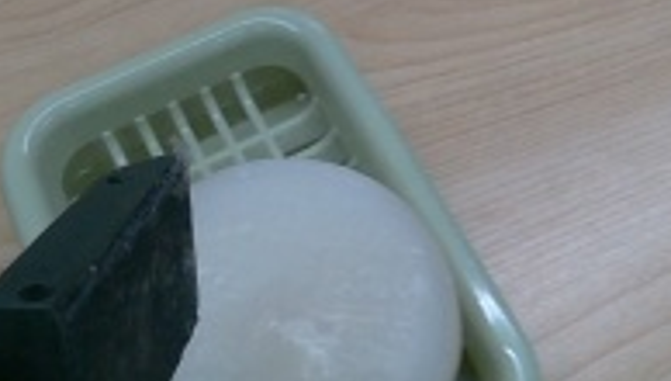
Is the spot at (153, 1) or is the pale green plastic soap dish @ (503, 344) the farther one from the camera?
The spot at (153, 1).

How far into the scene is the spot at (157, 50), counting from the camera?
18.6 cm.

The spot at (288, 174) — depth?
14.6 cm.

